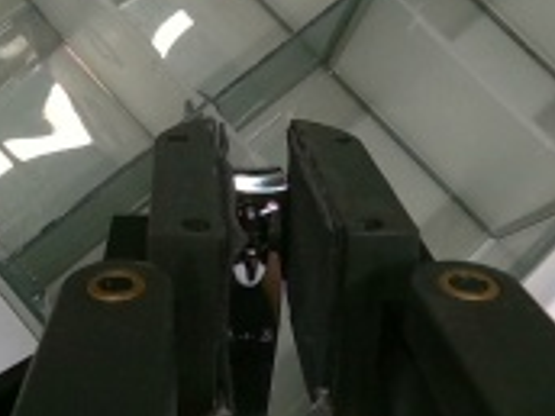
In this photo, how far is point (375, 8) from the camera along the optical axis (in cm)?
15.3

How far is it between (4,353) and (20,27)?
0.081 m

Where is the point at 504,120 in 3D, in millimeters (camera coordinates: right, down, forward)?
(46, -18, 148)

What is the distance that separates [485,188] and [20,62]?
4.62 inches

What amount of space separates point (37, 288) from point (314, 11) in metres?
0.096

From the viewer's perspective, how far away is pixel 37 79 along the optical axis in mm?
169

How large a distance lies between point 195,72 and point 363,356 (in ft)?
0.408

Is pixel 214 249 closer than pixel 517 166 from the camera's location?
Yes

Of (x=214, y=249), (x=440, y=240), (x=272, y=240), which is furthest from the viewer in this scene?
(x=440, y=240)

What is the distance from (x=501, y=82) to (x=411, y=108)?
1.52 inches

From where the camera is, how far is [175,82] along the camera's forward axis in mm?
133

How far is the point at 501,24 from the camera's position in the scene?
19.8cm

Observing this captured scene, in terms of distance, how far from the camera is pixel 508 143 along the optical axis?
0.503 ft

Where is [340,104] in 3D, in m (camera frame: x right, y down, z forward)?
(0.016, -0.027, 0.182)

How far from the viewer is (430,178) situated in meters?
0.182

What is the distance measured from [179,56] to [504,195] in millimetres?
86

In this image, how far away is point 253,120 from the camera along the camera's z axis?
17.5cm

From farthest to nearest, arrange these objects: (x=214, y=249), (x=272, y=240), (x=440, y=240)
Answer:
1. (x=440, y=240)
2. (x=272, y=240)
3. (x=214, y=249)

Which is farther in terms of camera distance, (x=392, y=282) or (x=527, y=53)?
(x=527, y=53)

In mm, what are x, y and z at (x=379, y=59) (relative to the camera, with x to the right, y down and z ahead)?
(23, -35, 165)

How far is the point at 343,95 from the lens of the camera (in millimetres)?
184

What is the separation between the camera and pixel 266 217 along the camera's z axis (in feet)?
0.267
